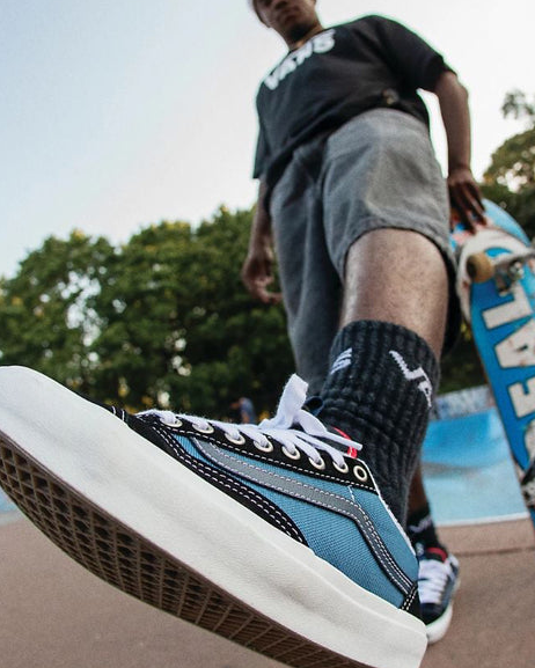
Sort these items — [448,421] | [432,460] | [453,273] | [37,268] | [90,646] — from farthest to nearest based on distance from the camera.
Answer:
[37,268]
[448,421]
[432,460]
[90,646]
[453,273]

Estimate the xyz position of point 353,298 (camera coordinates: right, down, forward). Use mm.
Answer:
(158, -66, 1102)

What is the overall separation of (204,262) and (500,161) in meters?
15.3

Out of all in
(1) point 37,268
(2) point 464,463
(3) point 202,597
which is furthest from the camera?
(1) point 37,268

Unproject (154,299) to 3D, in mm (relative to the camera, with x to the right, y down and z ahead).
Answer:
(-3816, -1189, 20643)

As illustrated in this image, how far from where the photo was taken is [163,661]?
4.39 feet

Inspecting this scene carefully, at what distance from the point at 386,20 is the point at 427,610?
5.18ft

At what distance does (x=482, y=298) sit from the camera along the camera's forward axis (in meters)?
2.22

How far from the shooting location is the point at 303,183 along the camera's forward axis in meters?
1.64

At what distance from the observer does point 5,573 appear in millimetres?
2440

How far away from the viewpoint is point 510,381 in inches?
83.7

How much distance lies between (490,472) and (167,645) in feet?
19.4

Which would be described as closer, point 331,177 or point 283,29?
point 331,177

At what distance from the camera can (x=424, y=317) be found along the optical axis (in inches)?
42.8

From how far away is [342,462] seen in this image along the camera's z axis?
2.71 feet

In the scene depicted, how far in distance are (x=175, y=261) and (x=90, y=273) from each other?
3.12 meters

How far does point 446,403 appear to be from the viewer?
19890mm

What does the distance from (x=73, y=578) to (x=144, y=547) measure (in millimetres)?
1830

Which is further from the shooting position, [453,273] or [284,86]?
[284,86]

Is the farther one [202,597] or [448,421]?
[448,421]

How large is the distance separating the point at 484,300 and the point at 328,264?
0.92 m

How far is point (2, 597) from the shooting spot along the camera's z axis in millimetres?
1992

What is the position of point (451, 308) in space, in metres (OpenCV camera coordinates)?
(0.40, -0.06, 1.31)
